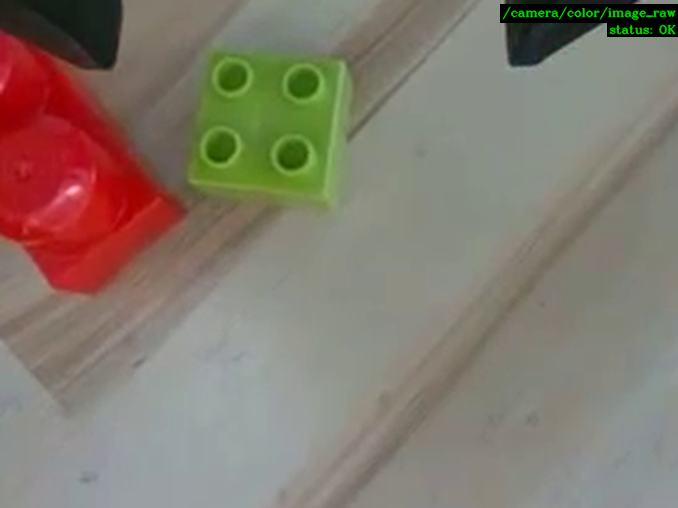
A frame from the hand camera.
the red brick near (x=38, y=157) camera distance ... 6 inches.
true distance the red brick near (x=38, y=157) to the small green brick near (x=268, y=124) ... 2 inches.
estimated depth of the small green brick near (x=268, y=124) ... 7 inches.
